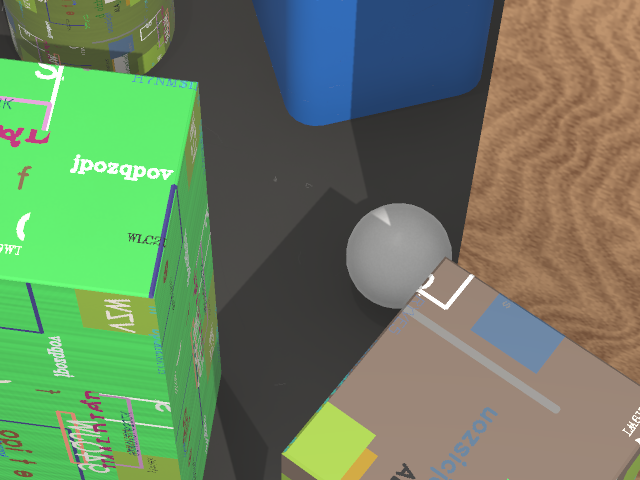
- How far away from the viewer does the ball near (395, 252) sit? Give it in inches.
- 25.5 inches.
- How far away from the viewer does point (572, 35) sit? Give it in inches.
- 16.1 inches.
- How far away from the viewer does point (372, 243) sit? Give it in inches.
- 25.6 inches.
